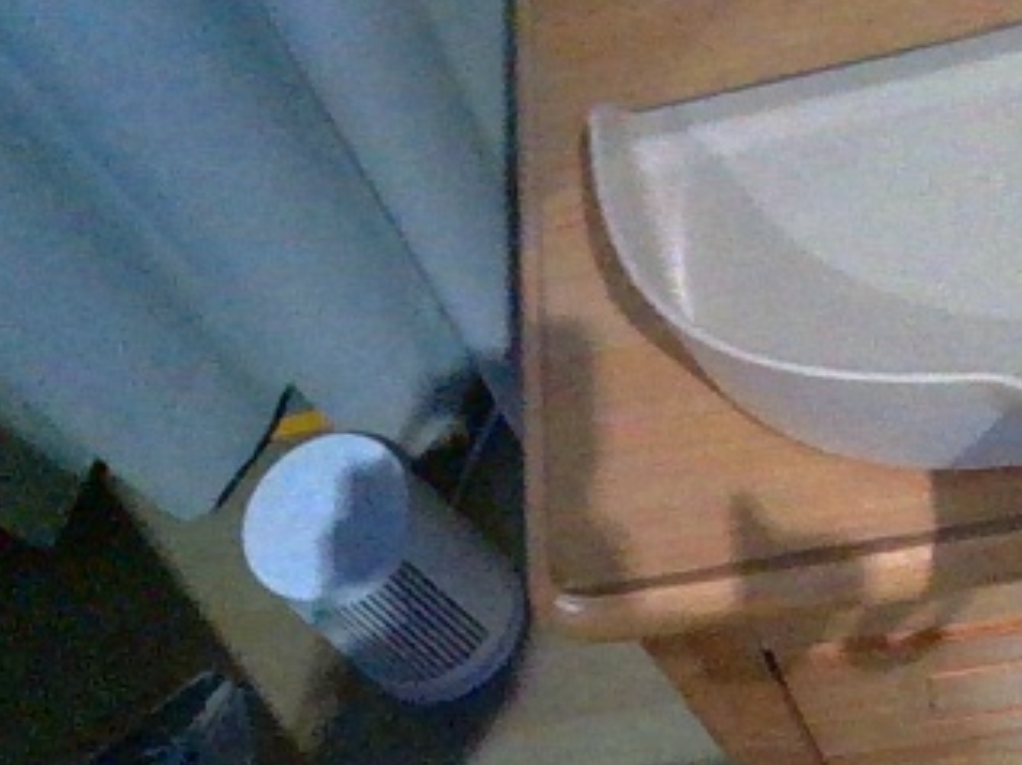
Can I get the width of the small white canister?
10.9 centimetres
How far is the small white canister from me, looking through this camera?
76.1 centimetres
